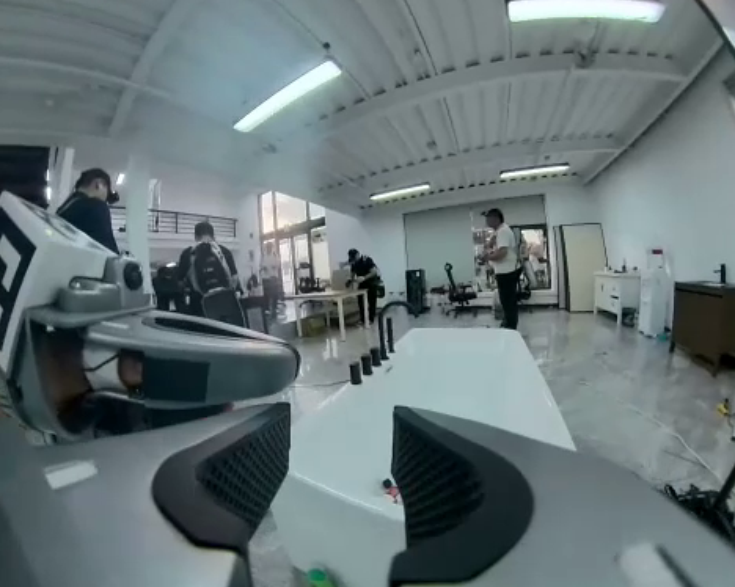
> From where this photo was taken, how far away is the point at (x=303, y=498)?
0.403 m
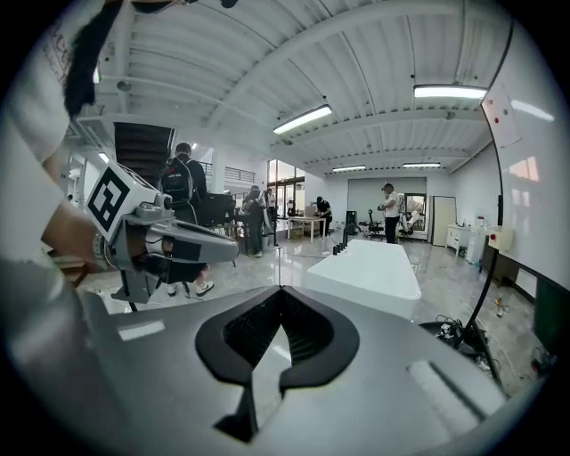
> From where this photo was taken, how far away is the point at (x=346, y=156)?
3.885 m
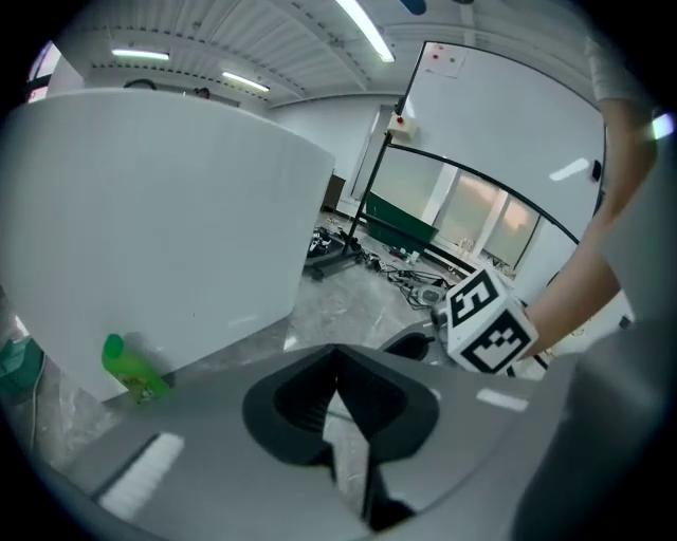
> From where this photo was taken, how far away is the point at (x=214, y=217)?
0.238 m
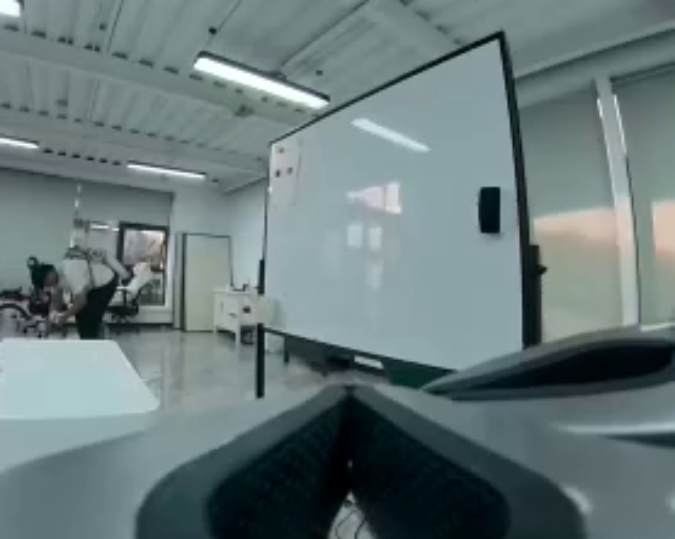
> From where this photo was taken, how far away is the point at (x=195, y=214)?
5.152 m
